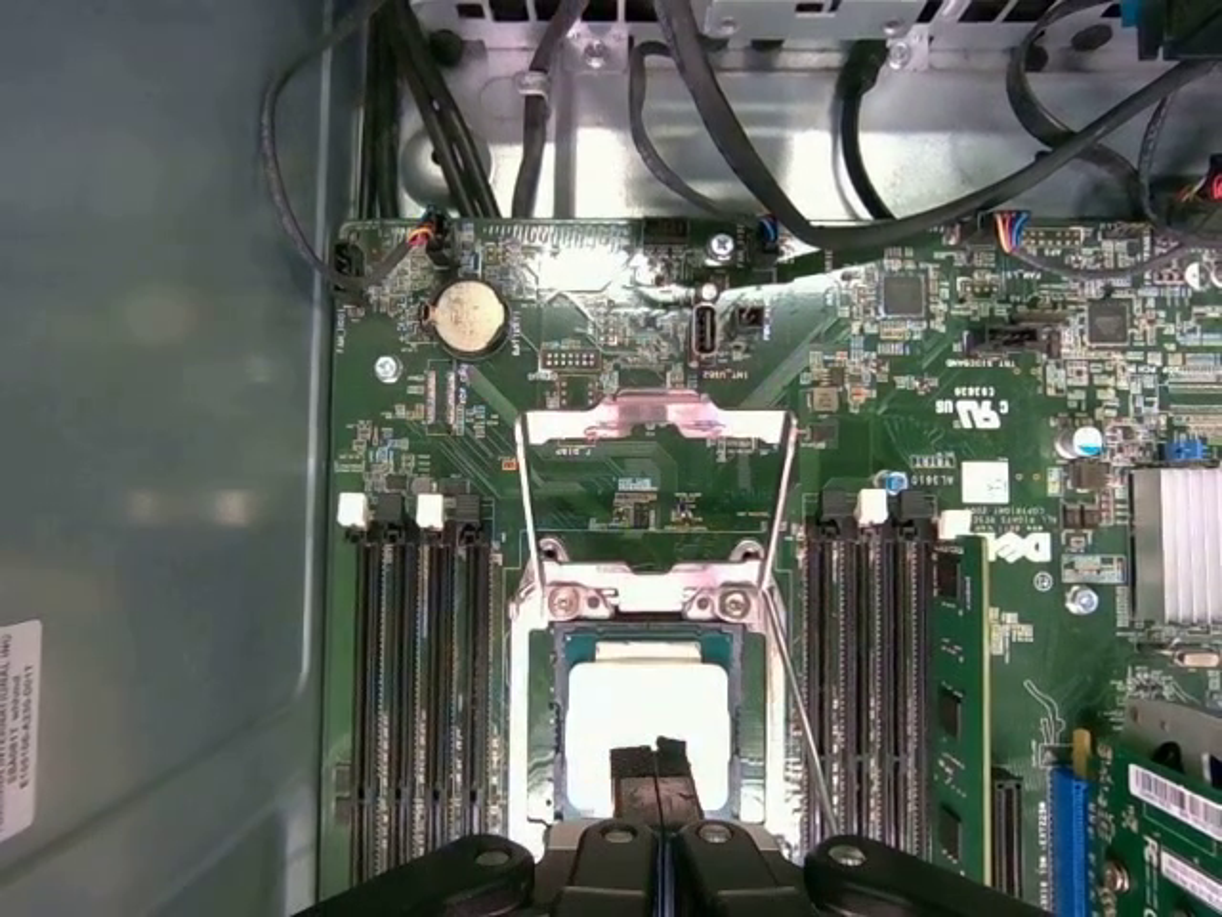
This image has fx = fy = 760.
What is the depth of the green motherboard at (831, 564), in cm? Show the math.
Physical size ≈ 22.7 cm
Endpoints: (331, 553), (1163, 572)
Apparent size = √((1163 − 331)² + (572 − 553)²) = 832 px
Depth = focal length × physical size / apparent size = 760 × 22.7 / 832 = 20.7 cm
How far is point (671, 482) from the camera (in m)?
0.21
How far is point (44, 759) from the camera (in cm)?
11.1
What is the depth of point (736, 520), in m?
0.21
